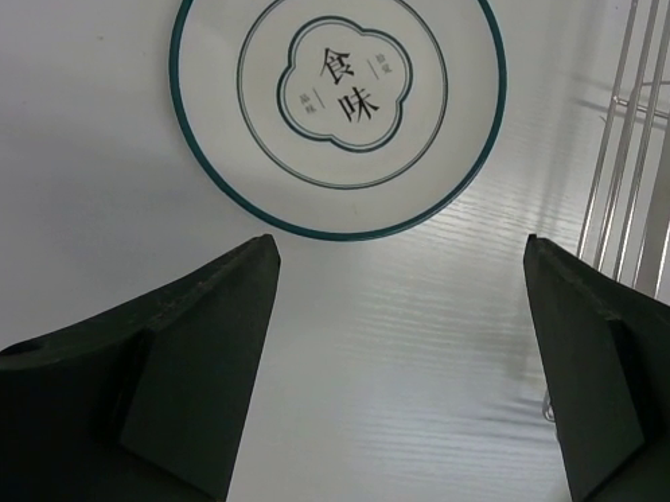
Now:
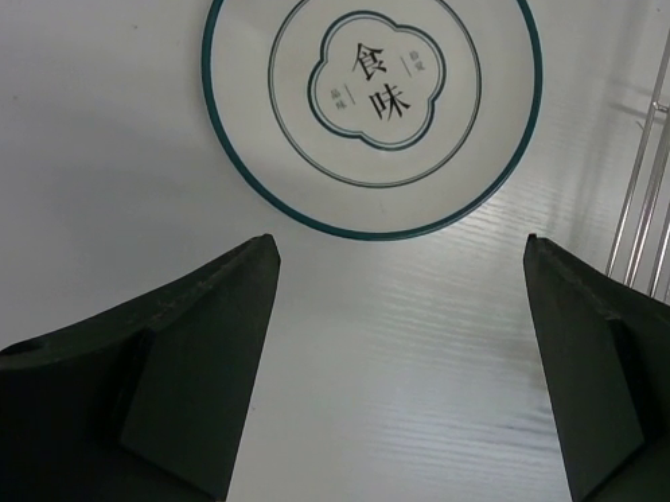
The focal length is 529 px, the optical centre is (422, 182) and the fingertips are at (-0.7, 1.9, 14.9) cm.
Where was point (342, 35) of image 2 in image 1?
[309, 41]
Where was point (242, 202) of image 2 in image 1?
[217, 208]
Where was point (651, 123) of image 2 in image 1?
[613, 116]
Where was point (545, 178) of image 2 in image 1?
[513, 173]
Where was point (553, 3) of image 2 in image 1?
[514, 3]
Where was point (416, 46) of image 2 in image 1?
[382, 49]
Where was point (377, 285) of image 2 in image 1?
[353, 285]
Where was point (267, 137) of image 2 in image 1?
[238, 144]
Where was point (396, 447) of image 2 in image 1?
[378, 444]
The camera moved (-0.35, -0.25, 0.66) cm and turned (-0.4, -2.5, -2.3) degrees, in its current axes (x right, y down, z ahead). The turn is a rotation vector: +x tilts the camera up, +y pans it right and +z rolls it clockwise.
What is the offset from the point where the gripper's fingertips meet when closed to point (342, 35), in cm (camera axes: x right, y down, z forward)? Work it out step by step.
Same point in image 1: (309, 41)
Lens distortion: small
Corrected for the turn = (309, 41) rotated by (0.4, 2.5, 2.3) degrees = (338, 34)
Disparity in x = 338 − 342 = -4 px, too small to triangulate
Depth ≈ 28.9 cm
Right of the camera = (x − centre x) × depth ÷ focal length = (342 − 422) × 28.9 ÷ 529 = -4.4 cm
Down from the camera = (y − centre y) × depth ÷ focal length = (35 − 182) × 28.9 ÷ 529 = -8.0 cm
Offset = (right, down, depth) − fingertips = (-4.4, -8.0, 28.9) − (-0.7, 1.9, 14.9) = (-3.7, -9.9, 14.0) cm
Would closing now pinch that exact spot? no
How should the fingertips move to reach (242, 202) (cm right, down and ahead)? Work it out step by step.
Same point in image 1: (217, 208)
Lens distortion: small
Corrected for the turn = (217, 208) rotated by (0.4, 2.5, 2.3) degrees = (242, 196)
Disparity in y = 196 − 202 = -6 px, too small to triangulate
Depth ≈ 28.2 cm
Right of the camera = (x − centre x) × depth ÷ focal length = (242 − 422) × 28.2 ÷ 529 = -9.6 cm
Down from the camera = (y − centre y) × depth ÷ focal length = (202 − 182) × 28.2 ÷ 529 = 1.1 cm
Offset = (right, down, depth) − fingertips = (-9.6, 1.1, 28.2) − (-0.7, 1.9, 14.9) = (-8.9, -0.8, 13.3) cm
Would closing now pinch that exact spot? no
